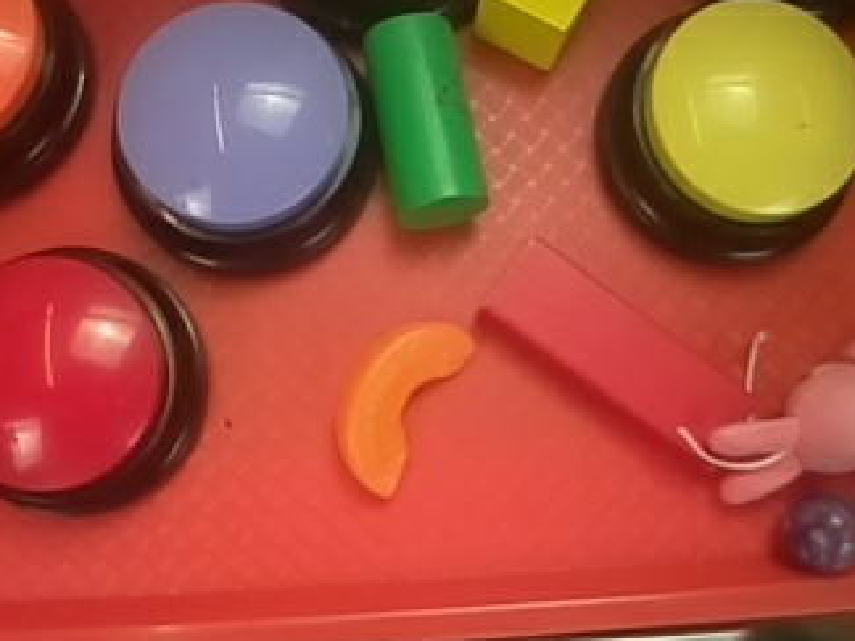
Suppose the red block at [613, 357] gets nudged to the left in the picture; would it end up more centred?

yes

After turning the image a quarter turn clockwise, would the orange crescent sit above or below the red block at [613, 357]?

above

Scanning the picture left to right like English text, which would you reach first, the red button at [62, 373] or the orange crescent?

the red button

